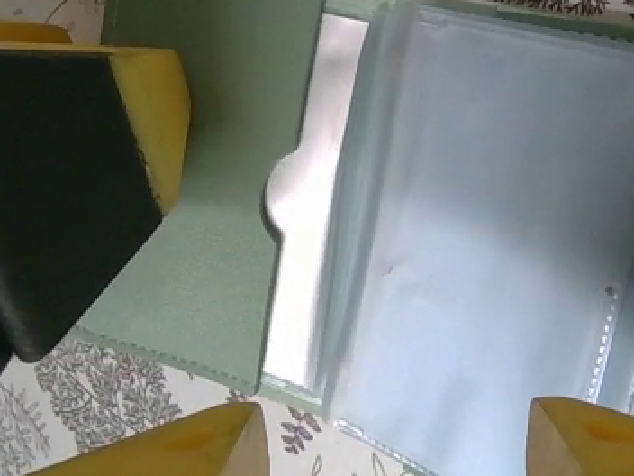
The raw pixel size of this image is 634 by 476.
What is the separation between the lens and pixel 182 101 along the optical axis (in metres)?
0.168

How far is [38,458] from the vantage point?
271 mm

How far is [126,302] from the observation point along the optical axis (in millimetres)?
224

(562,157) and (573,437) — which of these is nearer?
(573,437)

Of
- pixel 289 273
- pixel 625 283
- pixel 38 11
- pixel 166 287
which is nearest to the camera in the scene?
pixel 625 283

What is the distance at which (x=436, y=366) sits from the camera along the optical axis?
0.510 ft

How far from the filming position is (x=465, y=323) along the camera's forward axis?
0.487 feet

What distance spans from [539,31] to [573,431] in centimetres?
8.2

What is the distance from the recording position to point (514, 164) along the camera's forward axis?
136 millimetres

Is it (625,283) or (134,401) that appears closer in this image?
(625,283)

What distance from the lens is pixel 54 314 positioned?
0.138 metres

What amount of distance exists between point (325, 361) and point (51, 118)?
8.7 cm

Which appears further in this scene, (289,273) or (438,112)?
(289,273)

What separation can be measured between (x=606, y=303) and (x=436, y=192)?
41 millimetres

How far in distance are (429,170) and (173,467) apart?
0.294 feet

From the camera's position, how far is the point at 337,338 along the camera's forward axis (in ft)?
0.569

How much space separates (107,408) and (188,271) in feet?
0.214

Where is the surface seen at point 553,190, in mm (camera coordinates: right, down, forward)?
(46, -9, 132)

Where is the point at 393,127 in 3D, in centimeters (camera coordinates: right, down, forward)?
(1.7, -2.4, 15.3)

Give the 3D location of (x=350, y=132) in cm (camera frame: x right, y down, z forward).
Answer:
(0.8, -2.5, 16.2)

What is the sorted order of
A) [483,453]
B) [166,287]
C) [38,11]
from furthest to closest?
1. [38,11]
2. [166,287]
3. [483,453]

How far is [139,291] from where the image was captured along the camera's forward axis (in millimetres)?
220

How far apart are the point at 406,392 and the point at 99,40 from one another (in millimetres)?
139
